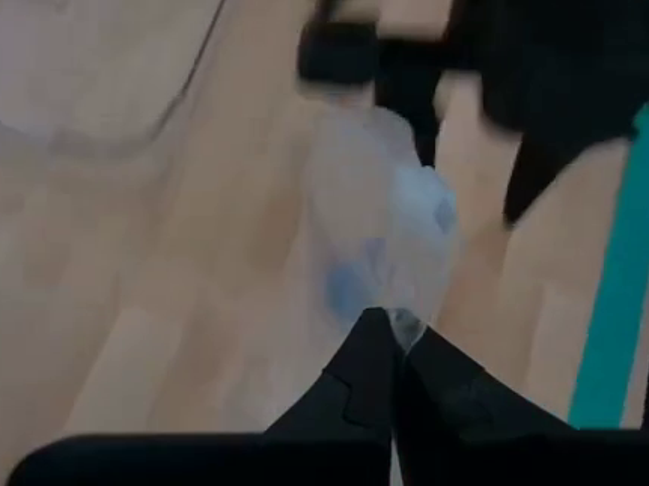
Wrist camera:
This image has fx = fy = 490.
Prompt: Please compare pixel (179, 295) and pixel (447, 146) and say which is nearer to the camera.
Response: pixel (179, 295)

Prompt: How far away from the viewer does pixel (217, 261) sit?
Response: 0.354 m

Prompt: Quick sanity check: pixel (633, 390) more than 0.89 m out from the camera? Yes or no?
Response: no

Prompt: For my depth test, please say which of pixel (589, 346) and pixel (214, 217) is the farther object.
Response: pixel (589, 346)

